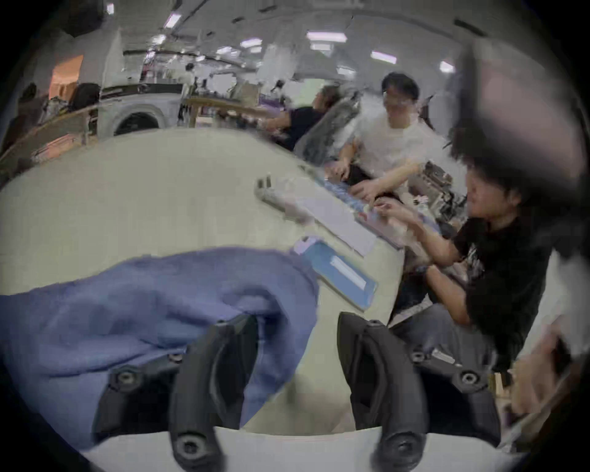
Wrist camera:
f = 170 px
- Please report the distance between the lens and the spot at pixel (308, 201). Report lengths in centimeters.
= 41.2
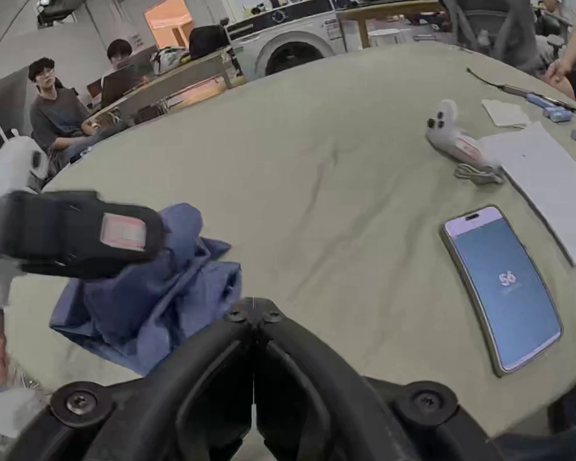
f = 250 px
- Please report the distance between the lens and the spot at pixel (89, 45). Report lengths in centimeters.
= 325.9
